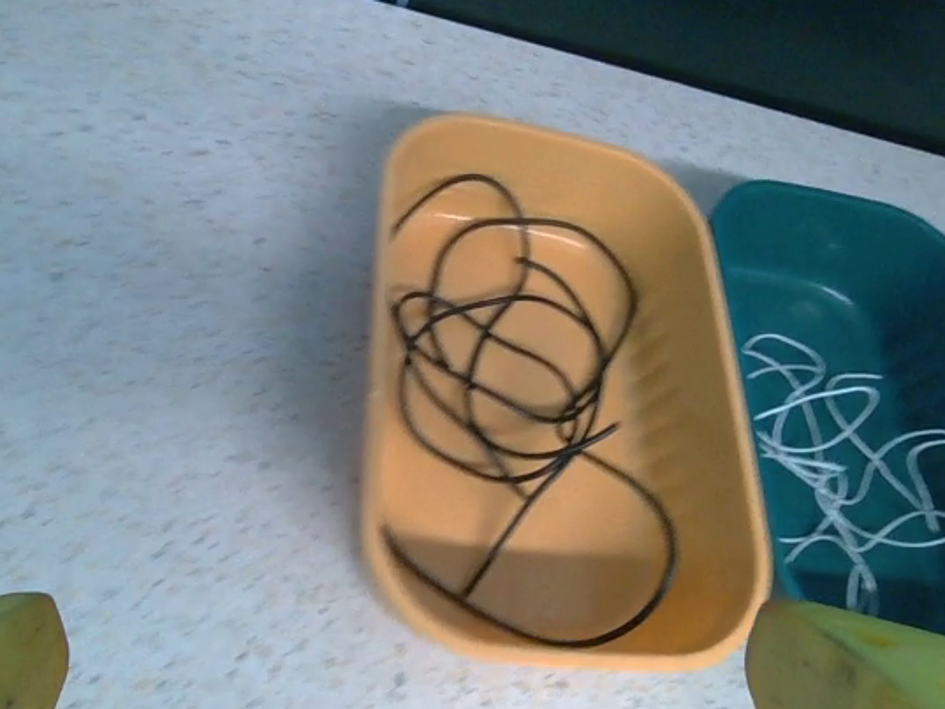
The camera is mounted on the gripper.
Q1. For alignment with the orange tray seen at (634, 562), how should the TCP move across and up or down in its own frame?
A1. It's 10.7 cm right and 14.6 cm down in the gripper's frame.

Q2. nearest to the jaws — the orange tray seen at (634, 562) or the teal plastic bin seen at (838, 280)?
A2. Closer one's the orange tray.

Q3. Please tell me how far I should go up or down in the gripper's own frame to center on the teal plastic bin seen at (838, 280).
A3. It's 5.8 cm down in the gripper's frame.

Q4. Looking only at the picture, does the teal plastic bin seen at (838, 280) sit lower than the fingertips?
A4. No.

